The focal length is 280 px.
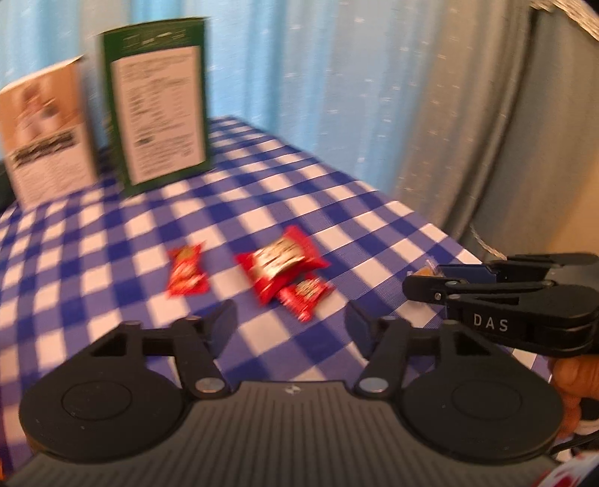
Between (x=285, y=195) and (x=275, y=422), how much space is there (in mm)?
280

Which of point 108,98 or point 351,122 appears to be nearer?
point 108,98

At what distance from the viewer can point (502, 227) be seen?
85.3 centimetres

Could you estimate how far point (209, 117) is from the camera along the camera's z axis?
0.308 meters

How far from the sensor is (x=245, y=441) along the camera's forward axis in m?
0.042

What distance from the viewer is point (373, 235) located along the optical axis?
0.281 meters

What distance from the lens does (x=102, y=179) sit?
12.78 inches

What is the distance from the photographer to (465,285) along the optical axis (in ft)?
0.460

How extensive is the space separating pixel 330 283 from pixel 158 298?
14.1 centimetres

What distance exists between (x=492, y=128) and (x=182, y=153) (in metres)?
1.065

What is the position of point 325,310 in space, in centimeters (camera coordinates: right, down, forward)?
(2.5, 5.6, 20.7)

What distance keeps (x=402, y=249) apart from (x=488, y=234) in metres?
0.943

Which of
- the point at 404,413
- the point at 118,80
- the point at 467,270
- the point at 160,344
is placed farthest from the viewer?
the point at 118,80

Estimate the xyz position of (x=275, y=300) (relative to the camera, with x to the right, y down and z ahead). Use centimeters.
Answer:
(-1.3, 4.9, 21.0)

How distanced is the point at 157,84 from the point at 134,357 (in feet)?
0.935

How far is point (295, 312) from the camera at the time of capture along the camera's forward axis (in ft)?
0.662

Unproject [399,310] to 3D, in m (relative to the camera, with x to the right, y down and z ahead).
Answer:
(0.087, 0.060, 0.210)

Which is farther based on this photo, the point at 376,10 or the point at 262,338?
the point at 376,10

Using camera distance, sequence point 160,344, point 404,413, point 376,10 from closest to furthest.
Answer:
point 404,413
point 160,344
point 376,10

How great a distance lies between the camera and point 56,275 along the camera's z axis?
193mm

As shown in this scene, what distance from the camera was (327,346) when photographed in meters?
0.183

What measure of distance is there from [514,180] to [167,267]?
109.3cm

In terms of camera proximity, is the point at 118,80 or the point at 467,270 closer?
the point at 467,270
